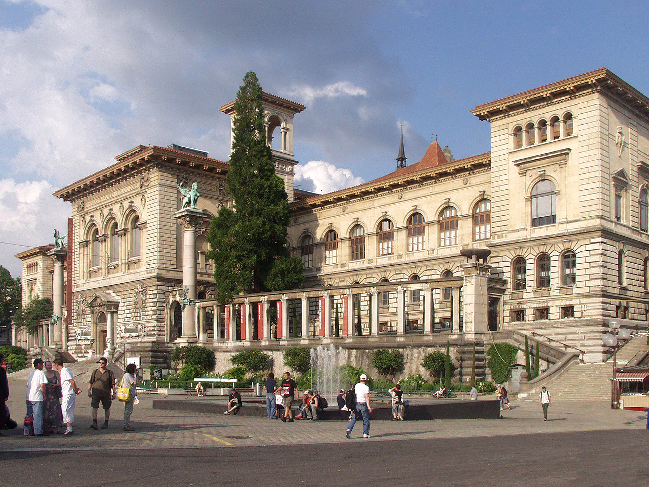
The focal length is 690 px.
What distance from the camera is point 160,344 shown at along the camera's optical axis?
51625 millimetres

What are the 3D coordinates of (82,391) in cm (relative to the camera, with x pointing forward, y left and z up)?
(4294, 1505, -920)

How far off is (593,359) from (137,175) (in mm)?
37017

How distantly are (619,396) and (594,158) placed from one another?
1481 cm

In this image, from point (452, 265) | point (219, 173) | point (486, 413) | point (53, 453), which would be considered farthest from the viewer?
point (219, 173)

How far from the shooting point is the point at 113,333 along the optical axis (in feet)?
184

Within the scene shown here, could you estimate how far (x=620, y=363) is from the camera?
1375 inches

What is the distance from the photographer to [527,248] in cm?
4112

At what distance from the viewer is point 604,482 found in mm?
10578

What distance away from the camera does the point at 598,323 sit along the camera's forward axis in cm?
3709

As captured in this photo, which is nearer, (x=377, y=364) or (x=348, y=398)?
(x=348, y=398)

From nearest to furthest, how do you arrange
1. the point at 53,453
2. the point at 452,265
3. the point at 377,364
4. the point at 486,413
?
1. the point at 53,453
2. the point at 486,413
3. the point at 377,364
4. the point at 452,265

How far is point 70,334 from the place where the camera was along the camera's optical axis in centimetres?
6181

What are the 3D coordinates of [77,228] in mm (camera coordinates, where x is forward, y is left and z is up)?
(63625, 22763, 1374)

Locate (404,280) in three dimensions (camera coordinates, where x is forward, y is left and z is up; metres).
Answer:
(42.06, -4.89, -2.28)

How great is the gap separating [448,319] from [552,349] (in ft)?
36.9

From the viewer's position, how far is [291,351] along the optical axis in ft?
143

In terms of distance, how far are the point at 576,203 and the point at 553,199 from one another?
153 centimetres

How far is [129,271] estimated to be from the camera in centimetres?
5619

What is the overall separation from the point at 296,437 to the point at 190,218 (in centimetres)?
3590

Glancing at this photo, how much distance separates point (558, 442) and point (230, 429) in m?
8.25

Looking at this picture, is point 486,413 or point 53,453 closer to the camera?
point 53,453

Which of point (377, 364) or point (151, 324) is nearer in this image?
point (377, 364)
